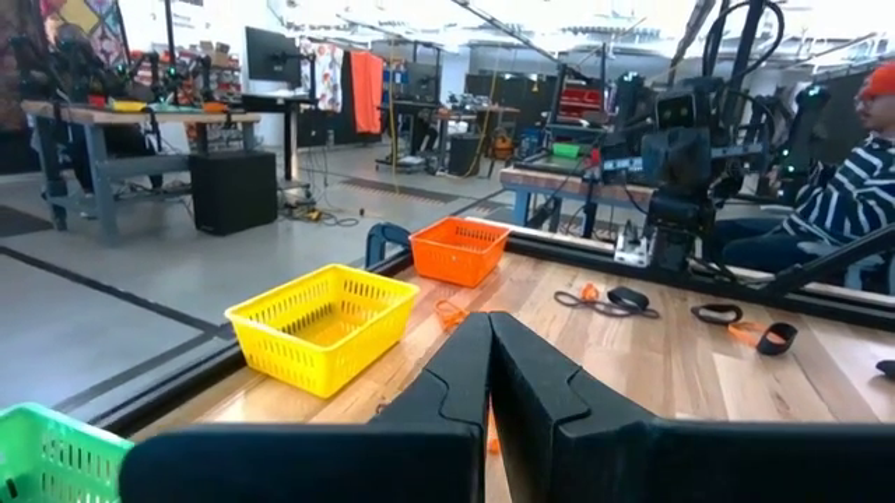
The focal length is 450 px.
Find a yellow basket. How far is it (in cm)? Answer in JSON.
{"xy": [322, 326], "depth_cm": 48.3}
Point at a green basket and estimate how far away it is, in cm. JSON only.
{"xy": [60, 454], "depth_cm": 24.9}
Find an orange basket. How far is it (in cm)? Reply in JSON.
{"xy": [477, 238], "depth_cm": 77.2}
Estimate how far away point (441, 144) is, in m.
5.37
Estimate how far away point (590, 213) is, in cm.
228.6
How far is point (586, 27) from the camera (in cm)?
452.3
